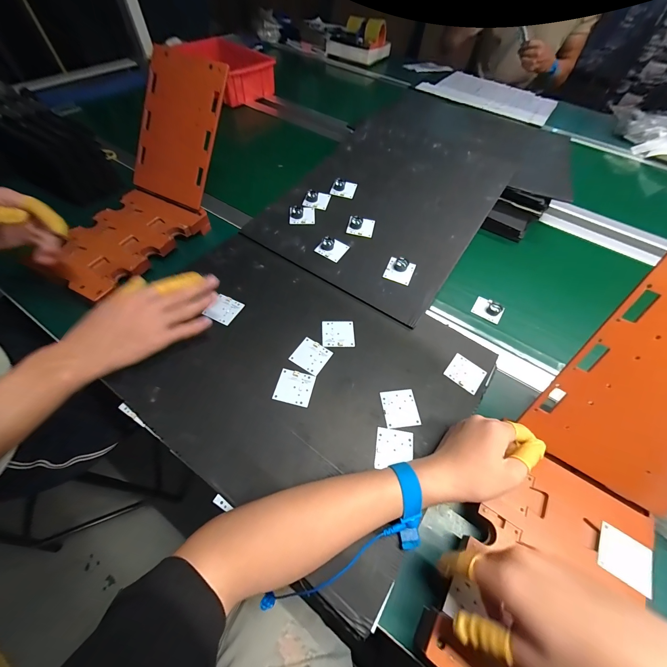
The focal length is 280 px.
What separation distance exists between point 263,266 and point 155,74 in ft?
1.186

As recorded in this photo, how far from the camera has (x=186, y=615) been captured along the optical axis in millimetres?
208

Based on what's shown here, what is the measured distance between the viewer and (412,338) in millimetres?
418

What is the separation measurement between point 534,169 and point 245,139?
2.699 ft

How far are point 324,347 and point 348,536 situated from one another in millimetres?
222

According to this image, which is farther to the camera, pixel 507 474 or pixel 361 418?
pixel 361 418

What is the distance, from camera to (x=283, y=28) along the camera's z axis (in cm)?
110.1

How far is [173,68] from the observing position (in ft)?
1.504

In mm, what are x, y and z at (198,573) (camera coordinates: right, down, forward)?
(-106, 188, 220)

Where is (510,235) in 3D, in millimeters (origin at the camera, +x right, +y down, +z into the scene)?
(370, -204, 585)

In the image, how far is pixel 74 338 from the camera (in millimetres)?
299

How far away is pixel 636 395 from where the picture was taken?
0.280 meters

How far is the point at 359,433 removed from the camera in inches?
13.58

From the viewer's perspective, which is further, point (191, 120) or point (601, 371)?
point (191, 120)

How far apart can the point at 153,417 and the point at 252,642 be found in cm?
33.5

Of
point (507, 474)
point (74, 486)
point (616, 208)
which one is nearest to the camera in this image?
point (507, 474)

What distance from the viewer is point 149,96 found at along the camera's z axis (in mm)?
475

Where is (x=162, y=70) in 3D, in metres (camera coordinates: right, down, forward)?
(-0.280, -0.430, 0.458)

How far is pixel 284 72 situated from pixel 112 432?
1.487 meters

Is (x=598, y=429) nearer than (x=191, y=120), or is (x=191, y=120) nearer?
(x=598, y=429)

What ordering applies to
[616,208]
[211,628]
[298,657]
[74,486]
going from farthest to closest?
[616,208] → [74,486] → [298,657] → [211,628]

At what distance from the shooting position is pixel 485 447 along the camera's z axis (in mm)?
280

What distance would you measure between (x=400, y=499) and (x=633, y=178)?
130.1cm
